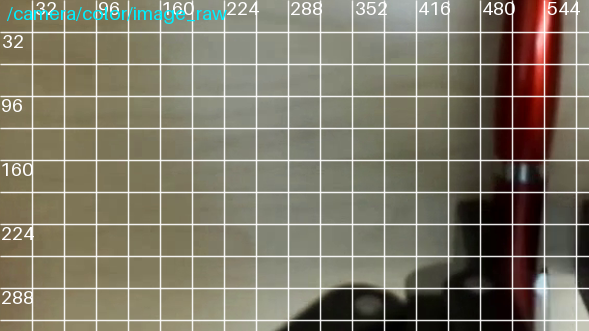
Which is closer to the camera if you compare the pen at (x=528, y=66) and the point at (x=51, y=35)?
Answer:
The pen at (x=528, y=66).
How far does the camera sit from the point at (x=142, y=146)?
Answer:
~18 cm.
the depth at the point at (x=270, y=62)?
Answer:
~17 cm.
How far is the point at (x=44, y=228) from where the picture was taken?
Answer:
~20 cm.
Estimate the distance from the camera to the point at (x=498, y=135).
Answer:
~16 cm.
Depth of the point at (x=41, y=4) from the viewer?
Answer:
~17 cm.
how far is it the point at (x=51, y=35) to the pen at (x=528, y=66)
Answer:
~10 cm.
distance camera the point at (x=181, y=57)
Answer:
~17 cm.
